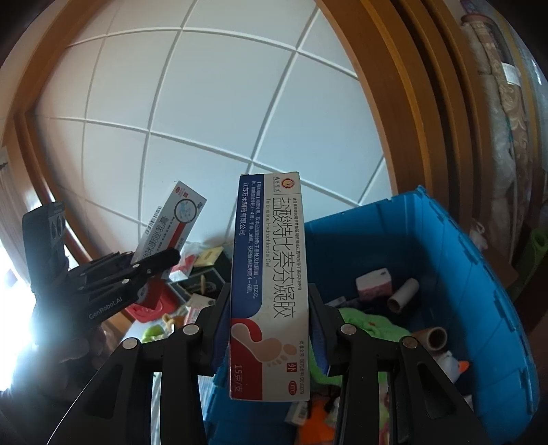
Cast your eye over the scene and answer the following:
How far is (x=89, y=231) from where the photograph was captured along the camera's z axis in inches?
35.72

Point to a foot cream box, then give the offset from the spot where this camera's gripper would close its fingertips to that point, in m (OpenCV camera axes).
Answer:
(271,284), offset (-0.001, -0.011, -0.026)

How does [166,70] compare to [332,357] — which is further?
[166,70]

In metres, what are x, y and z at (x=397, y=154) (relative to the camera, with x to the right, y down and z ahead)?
(0.394, -0.246, 0.530)

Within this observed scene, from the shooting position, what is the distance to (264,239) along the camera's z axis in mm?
112

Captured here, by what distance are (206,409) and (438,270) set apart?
1.549 feet

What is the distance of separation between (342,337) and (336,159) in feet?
2.308

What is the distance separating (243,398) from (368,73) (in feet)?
2.251

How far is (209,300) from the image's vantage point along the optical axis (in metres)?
0.818

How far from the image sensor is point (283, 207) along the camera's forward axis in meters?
0.118

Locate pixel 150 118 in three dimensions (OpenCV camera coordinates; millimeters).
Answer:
(-451, -433, 610)

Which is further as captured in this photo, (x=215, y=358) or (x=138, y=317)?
(x=138, y=317)

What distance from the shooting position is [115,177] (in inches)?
29.06

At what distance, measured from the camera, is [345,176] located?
705 millimetres

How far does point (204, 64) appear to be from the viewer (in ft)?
1.667

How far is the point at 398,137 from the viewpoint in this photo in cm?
50.1

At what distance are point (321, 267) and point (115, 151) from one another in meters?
0.923

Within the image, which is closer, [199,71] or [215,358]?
[215,358]

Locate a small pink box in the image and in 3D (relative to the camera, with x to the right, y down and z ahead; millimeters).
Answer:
[373, 284], at (258, 126, 469)
